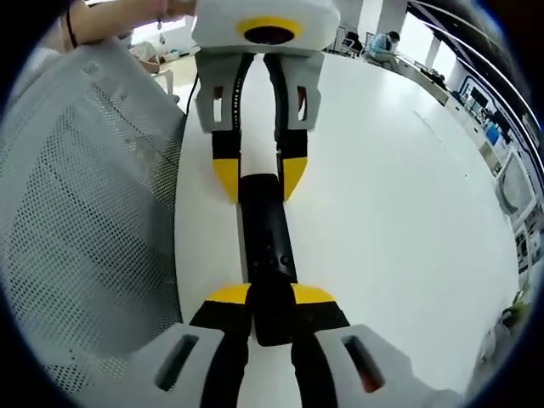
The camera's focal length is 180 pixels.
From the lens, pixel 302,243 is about 156 millimeters away.
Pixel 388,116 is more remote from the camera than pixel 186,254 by 139 millimeters.
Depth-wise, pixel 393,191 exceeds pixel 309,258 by 40 millimeters.
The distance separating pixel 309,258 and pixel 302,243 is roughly 16 millimeters.
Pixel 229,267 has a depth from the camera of 143 millimeters.
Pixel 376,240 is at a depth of 158 millimeters.
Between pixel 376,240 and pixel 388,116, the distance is 293 millimeters.
